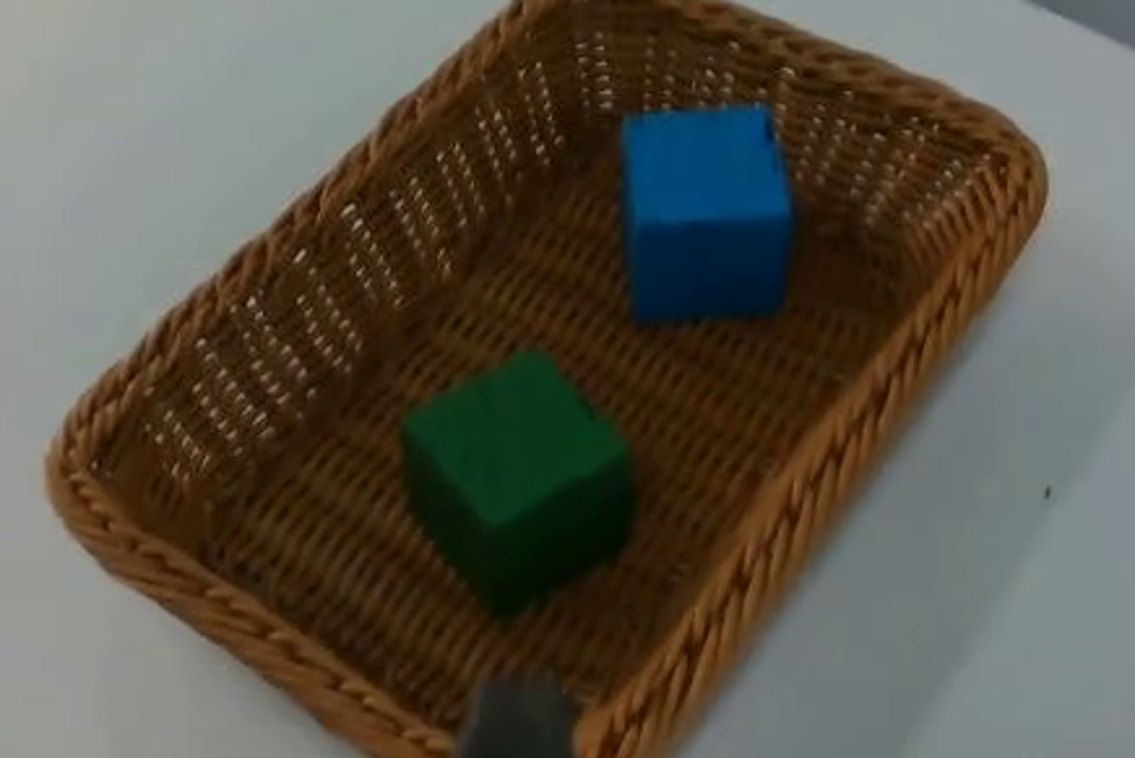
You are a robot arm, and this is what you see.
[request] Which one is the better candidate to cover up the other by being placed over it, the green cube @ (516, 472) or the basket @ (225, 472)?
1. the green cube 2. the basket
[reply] 2
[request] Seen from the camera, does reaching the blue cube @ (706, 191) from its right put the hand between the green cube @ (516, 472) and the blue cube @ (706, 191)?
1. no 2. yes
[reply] 1
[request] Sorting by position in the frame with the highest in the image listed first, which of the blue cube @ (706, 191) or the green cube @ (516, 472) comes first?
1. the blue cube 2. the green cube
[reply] 1
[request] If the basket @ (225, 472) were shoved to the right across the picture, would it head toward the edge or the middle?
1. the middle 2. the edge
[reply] 1
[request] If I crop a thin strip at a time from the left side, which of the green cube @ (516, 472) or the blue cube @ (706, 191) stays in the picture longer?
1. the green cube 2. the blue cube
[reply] 2
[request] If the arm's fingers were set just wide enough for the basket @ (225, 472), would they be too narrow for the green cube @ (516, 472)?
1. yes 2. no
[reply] 2
